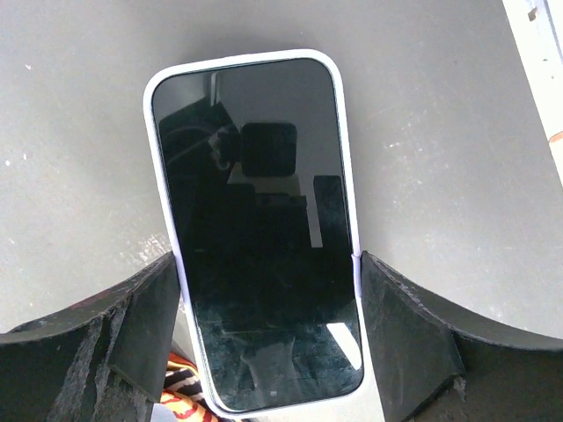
At what distance from the camera does the phone at pixel x=247, y=129 appear?
(A) 65 mm (B) 33 mm (C) 128 mm

C

How far left or right should I steer the arm to line up with the phone at pixel x=247, y=129 in mm?

left by 9 mm

